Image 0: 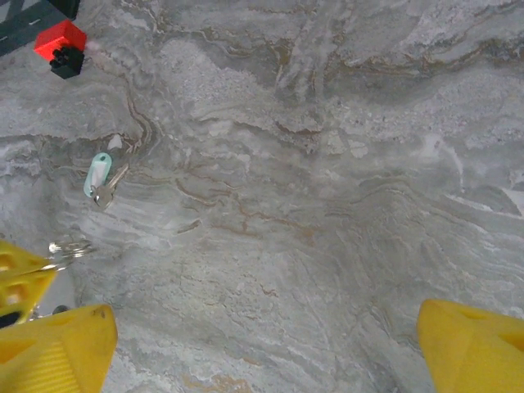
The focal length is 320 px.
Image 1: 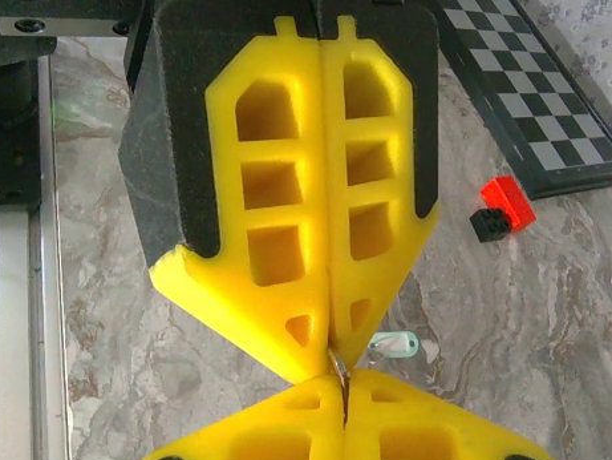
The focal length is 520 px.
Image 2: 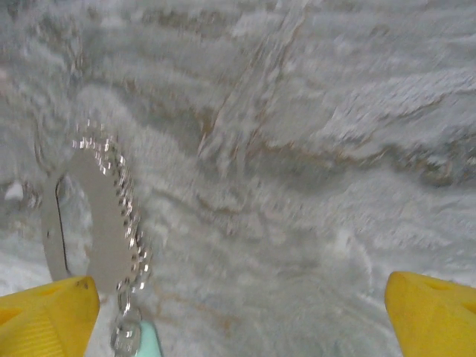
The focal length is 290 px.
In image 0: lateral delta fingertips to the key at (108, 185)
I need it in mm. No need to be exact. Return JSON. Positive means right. {"right_mm": -158}
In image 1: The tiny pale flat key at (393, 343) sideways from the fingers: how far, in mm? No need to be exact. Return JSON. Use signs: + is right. {"right_mm": 49}
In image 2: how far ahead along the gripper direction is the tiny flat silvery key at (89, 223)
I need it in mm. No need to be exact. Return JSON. {"answer_mm": 140}
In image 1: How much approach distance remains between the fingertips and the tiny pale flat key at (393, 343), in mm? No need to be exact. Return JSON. {"answer_mm": 286}
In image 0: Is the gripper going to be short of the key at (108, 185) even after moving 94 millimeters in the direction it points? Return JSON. {"answer": true}
